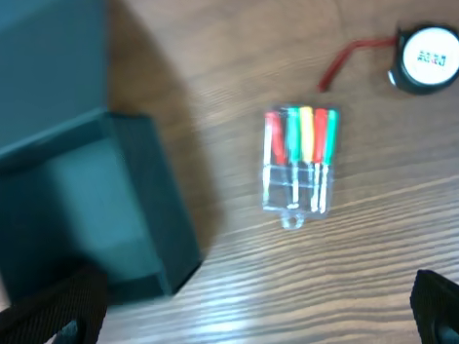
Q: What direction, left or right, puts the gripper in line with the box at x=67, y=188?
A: left
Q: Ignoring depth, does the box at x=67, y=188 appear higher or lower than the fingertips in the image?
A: higher
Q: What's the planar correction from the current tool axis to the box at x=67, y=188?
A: left: 23.9 centimetres; down: 11.3 centimetres
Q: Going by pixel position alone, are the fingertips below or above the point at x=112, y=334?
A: above
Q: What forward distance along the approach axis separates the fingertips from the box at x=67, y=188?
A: 26.8 centimetres
